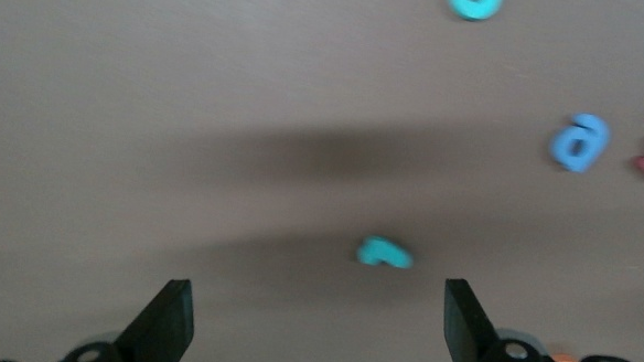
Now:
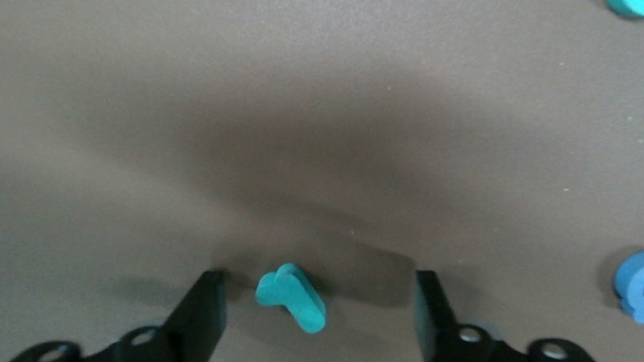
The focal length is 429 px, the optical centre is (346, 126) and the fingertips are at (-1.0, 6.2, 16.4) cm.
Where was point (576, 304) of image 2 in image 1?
[538, 179]
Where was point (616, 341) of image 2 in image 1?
[576, 189]
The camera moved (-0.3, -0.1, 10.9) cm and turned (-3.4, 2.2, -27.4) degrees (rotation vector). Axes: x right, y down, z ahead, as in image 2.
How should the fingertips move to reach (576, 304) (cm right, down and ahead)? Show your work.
In image 1: (538, 179)
Lens distortion: small
Without the rotation = (538, 179) rotated by (3.4, -2.2, 27.4) degrees = (479, 230)
Disparity in x = 479 − 576 = -97 px
Pixels from centre = 479 − 346 = 133 px
Depth = (focal length × move right − pixels from centre × move ahead) / disparity = (429 × (-0.3) − 133 × 10.9) / (-97) = (-128.7 − 1449.7) / (-97) = -1578.4 / (-97) = 16.3 cm
Right of the camera = (x − centre x) × depth / focal length = (576 − 346) × 16.3 / 429 = 8.7 cm
Down from the camera = (y − centre y) × depth / focal length = (304 − 126) × 16.3 / 429 = 6.8 cm
From the fingertips = (right, down, depth) − fingertips = (8.7, 6.8, 16.3) − (-1.0, 6.2, 16.4) = (9.7, 0.6, -0.1) cm
If I closed now, would that point be between the fingertips? no
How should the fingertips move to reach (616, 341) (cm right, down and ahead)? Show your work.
In image 1: (576, 189)
Lens distortion: small
Without the rotation = (576, 189) rotated by (3.4, -2.2, 27.4) degrees = (506, 255)
Disparity in x = 506 − 616 = -110 px
Pixels from centre = 506 − 346 = 160 px
Depth = (focal length × move right − pixels from centre × move ahead) / disparity = (429 × (-0.3) − 160 × 10.9) / (-110) = (-128.7 − 1744) / (-110) = -1872.7 / (-110) = 17.0 cm
Right of the camera ≈ 10.9 cm
Down from the camera ≈ 8.6 cm
From the fingertips = (right, down, depth) − fingertips = (10.9, 8.6, 17.0) − (-1.0, 6.2, 16.4) = (11.9, 2.4, 0.6) cm
If I closed now, would that point be between the fingertips? no
